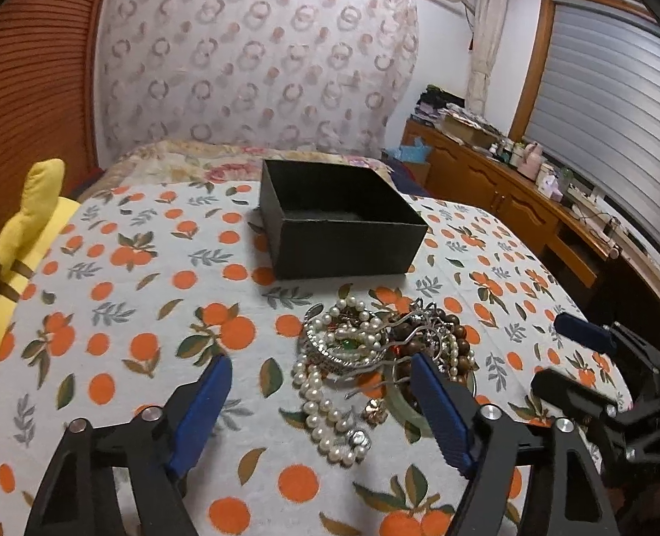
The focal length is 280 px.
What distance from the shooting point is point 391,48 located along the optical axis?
162.4 cm

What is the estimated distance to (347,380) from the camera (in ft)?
0.555

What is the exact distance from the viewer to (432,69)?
1.806m

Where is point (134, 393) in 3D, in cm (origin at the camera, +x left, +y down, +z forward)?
(11.4, 7.2, 12.5)

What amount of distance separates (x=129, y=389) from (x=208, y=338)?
64 millimetres

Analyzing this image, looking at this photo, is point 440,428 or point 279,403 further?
point 279,403

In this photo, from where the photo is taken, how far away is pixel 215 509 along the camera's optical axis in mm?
91

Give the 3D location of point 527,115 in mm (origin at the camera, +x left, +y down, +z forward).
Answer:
(-1415, -1115, 1447)

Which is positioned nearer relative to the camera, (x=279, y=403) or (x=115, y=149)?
(x=279, y=403)

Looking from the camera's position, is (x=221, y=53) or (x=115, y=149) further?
(x=115, y=149)

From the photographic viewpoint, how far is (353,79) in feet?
5.780

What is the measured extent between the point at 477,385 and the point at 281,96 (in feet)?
6.850

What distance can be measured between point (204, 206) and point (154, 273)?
11.7 centimetres

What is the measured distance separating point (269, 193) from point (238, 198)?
0.101 m

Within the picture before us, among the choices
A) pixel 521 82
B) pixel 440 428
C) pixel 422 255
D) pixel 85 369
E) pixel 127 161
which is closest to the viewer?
pixel 440 428

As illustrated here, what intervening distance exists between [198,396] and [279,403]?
0.077m

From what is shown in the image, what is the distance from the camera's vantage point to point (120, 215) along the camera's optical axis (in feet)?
0.821

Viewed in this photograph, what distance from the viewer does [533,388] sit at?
10.8cm

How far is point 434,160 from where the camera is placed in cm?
183.8

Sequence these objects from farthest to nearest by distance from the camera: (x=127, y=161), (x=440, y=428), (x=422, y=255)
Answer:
(x=127, y=161)
(x=422, y=255)
(x=440, y=428)

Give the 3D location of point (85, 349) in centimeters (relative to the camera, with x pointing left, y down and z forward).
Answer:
(16.5, 5.3, 13.2)

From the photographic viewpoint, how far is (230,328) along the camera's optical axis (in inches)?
7.09

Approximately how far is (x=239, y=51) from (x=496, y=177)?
1812 millimetres
